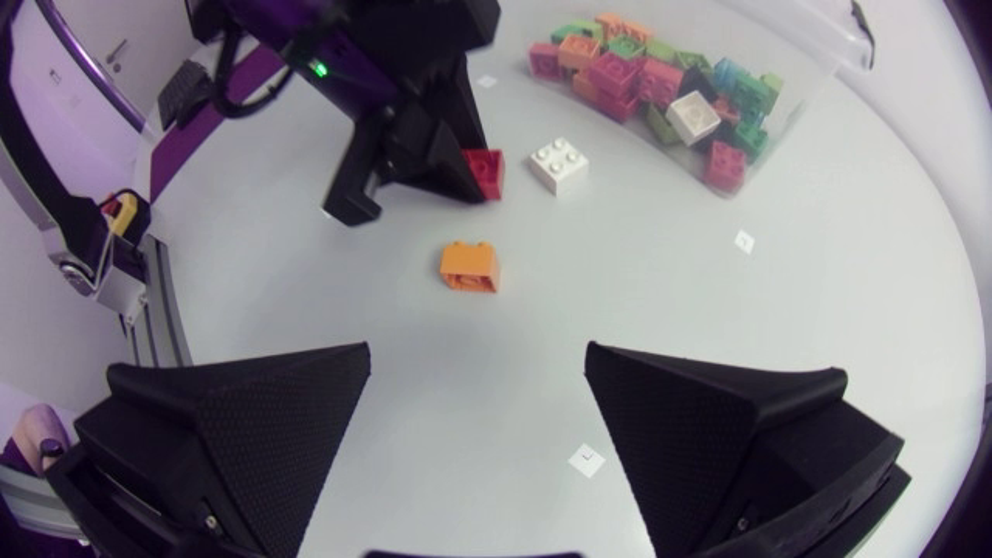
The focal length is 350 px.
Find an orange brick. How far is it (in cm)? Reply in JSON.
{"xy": [470, 264], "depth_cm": 21.2}
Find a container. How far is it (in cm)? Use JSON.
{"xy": [704, 72], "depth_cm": 16.1}
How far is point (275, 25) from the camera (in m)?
0.109
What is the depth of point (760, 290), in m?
0.198
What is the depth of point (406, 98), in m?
0.154
